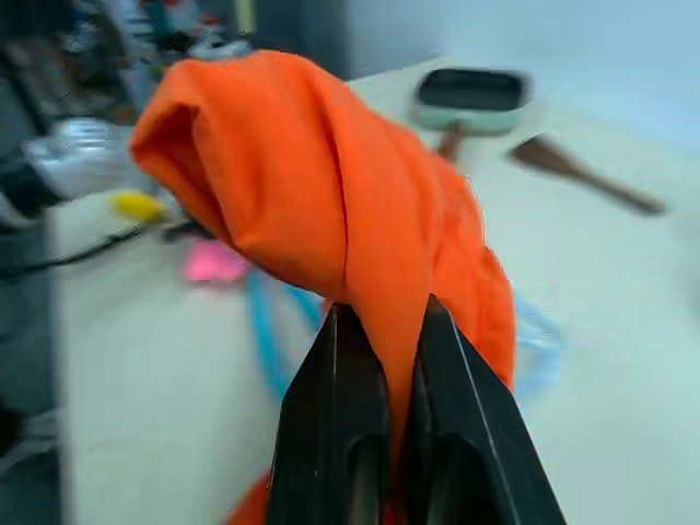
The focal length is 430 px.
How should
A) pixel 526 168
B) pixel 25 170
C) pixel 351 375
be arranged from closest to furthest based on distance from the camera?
pixel 351 375
pixel 25 170
pixel 526 168

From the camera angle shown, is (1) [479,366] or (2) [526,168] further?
(2) [526,168]

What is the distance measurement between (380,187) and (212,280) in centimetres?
37.8

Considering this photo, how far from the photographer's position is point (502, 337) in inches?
5.30

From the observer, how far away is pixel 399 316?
2.64 inches

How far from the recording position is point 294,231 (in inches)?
2.77

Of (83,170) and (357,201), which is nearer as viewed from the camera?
(357,201)

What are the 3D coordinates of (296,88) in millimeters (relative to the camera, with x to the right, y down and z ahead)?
(-9, -34, 83)

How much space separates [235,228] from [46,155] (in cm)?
38.5

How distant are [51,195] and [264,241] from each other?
15.50 inches

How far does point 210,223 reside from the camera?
81 millimetres

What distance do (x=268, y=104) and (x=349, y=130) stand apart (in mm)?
15

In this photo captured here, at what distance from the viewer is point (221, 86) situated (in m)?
0.076

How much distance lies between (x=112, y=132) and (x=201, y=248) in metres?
0.135

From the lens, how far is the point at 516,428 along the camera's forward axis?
60mm

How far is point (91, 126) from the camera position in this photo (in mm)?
386

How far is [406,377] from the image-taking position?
66mm

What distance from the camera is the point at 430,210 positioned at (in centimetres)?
9.7

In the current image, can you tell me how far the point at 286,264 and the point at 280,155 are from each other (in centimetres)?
1.9

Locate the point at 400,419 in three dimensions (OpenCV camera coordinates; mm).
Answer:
(9, 24, 66)

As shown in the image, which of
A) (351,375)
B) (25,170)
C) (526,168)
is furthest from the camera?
(526,168)

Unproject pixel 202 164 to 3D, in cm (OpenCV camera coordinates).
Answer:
(-2.6, -1.8, 7.8)

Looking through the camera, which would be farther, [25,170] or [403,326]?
[25,170]
